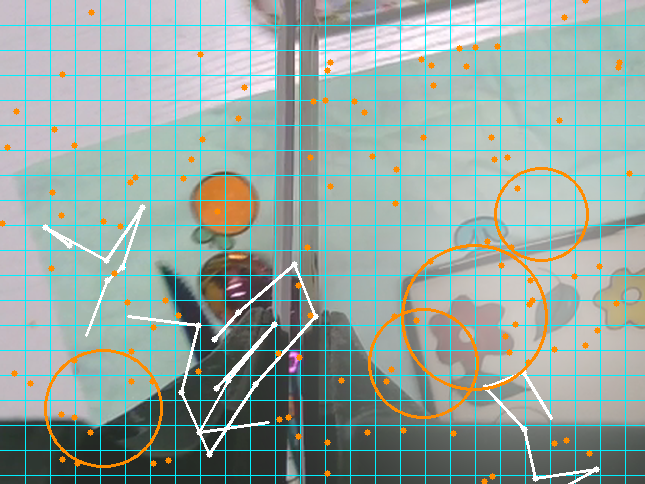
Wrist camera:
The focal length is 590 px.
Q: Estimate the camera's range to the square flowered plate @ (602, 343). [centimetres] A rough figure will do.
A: Approximately 30 cm.
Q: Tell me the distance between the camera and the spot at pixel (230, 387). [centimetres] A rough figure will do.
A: Approximately 9 cm.
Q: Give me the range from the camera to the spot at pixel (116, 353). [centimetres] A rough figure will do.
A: Approximately 33 cm.
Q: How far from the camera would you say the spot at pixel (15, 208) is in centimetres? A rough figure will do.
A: Approximately 32 cm.
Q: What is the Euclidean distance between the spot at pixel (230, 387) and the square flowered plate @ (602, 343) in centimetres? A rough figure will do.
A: Approximately 26 cm.
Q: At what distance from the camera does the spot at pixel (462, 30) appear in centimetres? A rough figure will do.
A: Approximately 29 cm.
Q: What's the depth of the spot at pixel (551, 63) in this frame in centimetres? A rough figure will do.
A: Approximately 29 cm.
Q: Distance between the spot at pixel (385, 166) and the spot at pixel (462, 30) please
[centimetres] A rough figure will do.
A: Approximately 7 cm.
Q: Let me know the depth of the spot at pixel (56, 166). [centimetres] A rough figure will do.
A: Approximately 31 cm.
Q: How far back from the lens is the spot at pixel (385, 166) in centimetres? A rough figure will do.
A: Approximately 30 cm.
